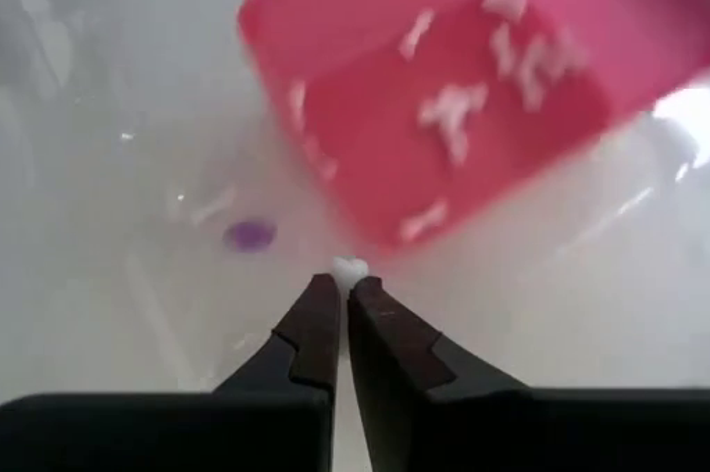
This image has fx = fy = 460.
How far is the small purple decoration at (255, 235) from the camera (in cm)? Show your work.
Physical size: about 2.6 cm
Opposite edges: (224, 235), (275, 235)
Size in the image = 275 - 224 = 51 px
Depth = focal length * physical size / size in the image = 460 * 2.6 / 51 = 23.5 cm
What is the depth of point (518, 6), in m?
0.254
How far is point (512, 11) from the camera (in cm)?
25.5
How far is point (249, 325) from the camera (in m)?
0.218
